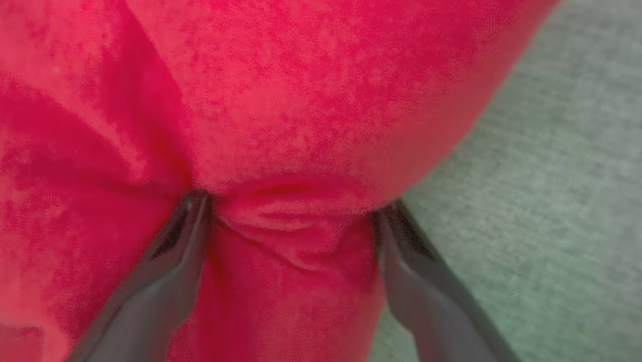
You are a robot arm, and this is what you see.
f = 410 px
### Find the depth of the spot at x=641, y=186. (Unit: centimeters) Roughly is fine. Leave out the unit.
8

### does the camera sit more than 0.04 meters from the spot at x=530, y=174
yes

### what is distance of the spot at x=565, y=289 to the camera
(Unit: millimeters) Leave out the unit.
88

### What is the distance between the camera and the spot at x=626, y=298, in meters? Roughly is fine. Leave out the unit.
0.09

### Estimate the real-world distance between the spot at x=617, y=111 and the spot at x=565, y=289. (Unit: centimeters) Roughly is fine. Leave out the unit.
4

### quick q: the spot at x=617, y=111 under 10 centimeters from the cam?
yes

